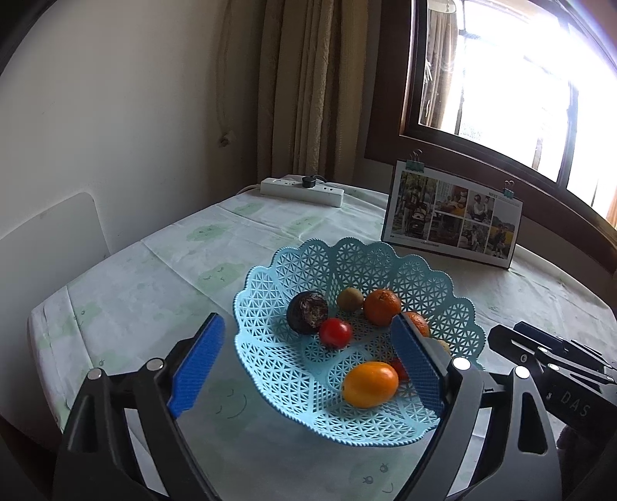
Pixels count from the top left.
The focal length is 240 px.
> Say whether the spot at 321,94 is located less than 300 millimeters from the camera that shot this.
No.
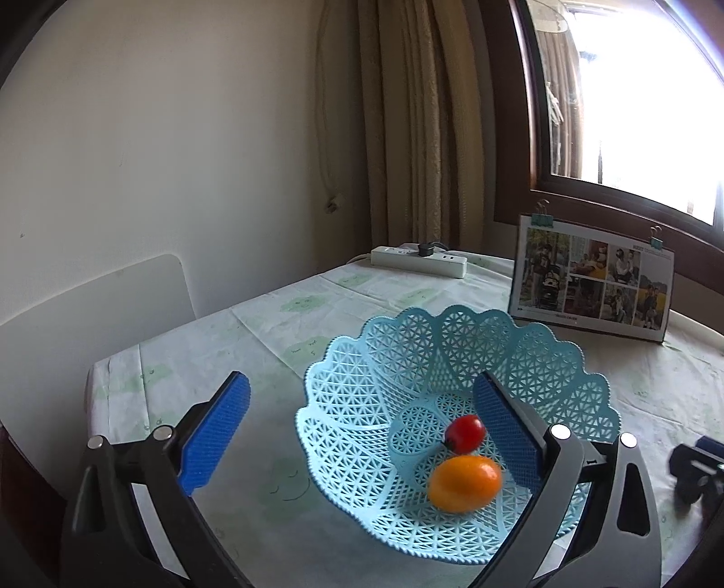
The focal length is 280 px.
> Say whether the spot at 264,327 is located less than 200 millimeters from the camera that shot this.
No.
